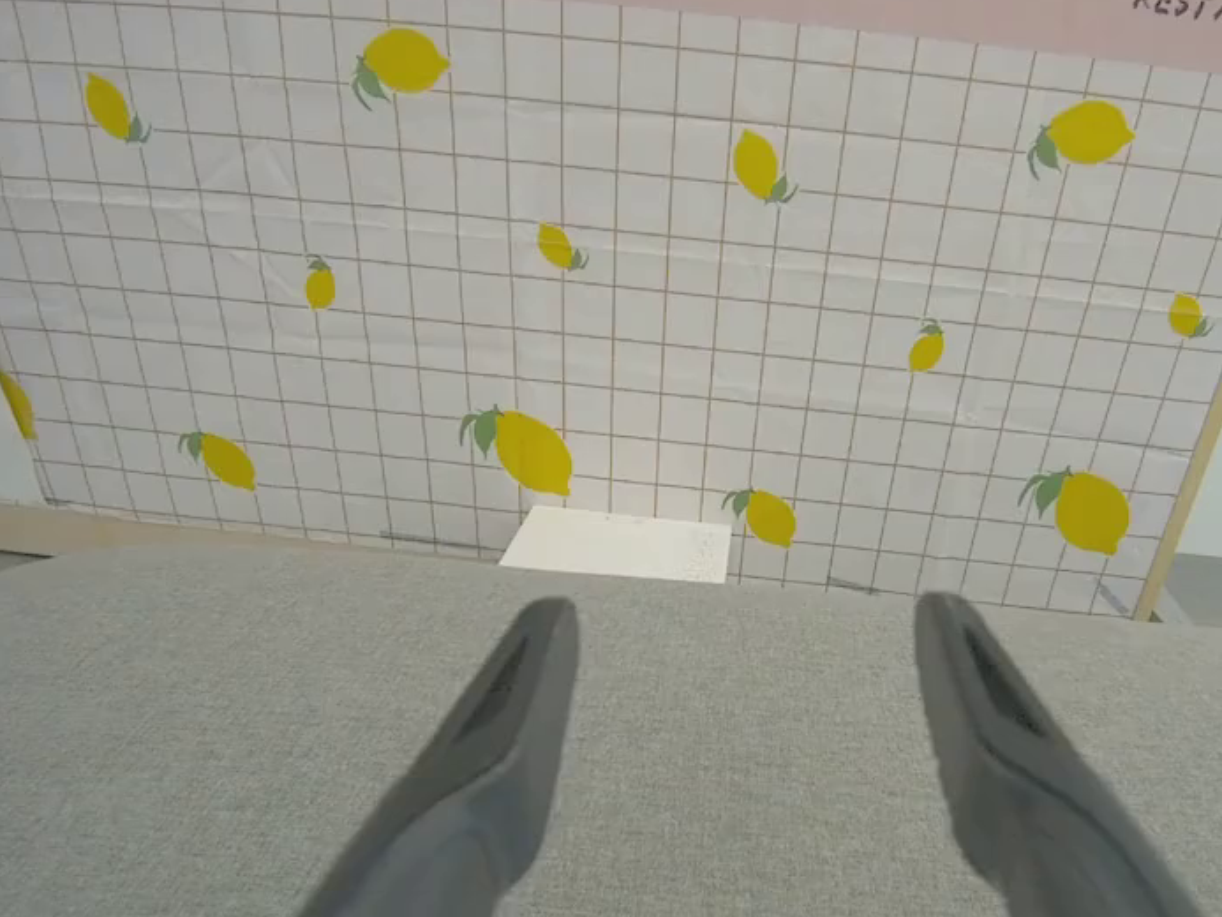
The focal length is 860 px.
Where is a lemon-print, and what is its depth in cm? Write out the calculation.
Location: (1088, 133)
Edges: (1034, 143), (1127, 124)
Size in pixels = √((1127 - 1034)² + (143 - 124)²) = 95 px
Actual size ≈ 8.0 cm
Depth = focal length × actual size / size in pixels = 860 × 8.0 / 95 = 72.4 cm
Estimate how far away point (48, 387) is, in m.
0.928
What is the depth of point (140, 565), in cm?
41.3
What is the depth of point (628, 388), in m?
0.878
